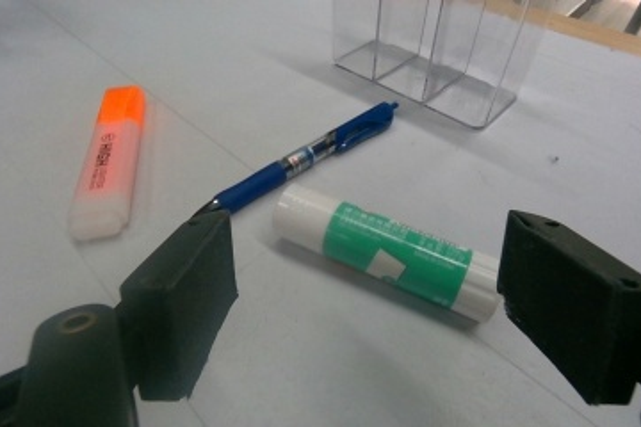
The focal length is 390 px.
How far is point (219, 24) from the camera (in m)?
0.348
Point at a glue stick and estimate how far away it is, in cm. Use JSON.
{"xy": [442, 271], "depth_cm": 15.1}
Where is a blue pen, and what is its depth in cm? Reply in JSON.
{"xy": [373, 120], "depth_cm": 23.4}
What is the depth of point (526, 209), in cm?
19.9
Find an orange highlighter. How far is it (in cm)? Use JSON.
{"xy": [100, 207], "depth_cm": 18.0}
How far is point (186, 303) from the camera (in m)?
0.070
